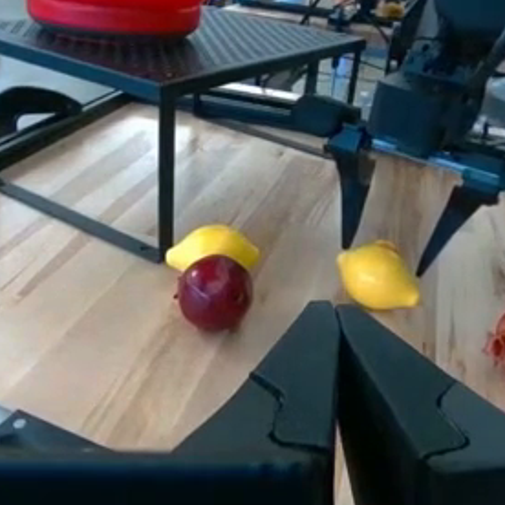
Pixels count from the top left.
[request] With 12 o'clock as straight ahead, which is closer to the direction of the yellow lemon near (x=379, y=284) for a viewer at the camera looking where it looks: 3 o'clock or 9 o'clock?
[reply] 3 o'clock
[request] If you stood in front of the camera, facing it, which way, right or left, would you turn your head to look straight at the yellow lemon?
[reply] left
